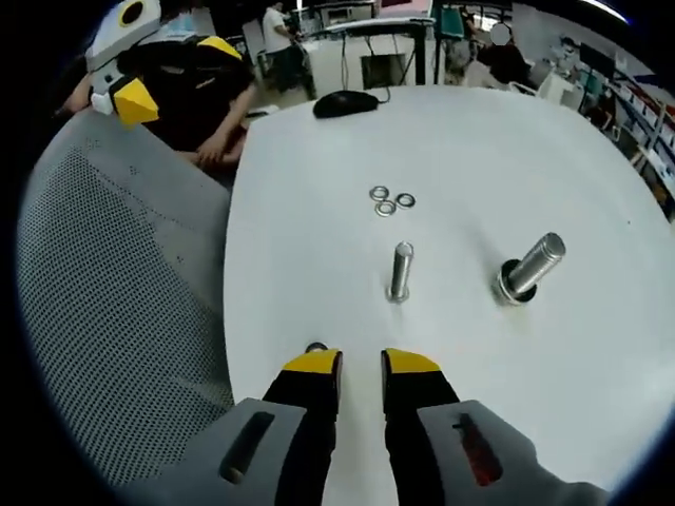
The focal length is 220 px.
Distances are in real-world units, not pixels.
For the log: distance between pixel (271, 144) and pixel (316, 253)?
224 mm.
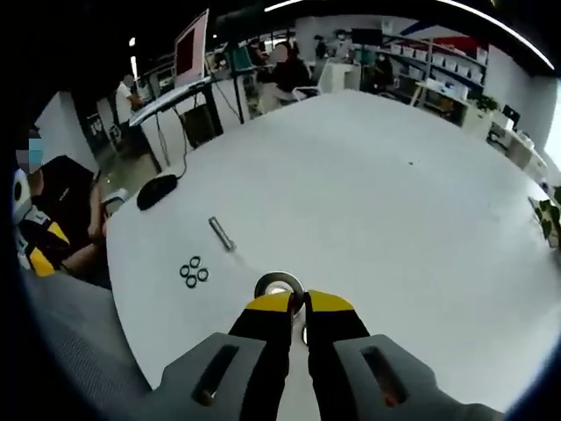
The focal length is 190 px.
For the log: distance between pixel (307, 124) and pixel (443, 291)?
495 mm.
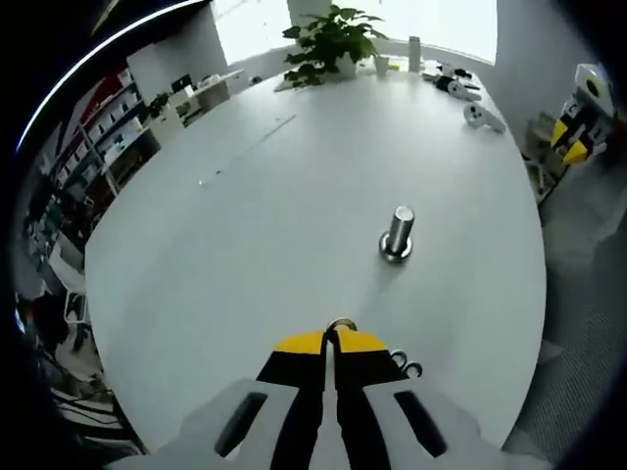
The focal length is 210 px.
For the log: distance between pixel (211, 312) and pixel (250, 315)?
55 mm.
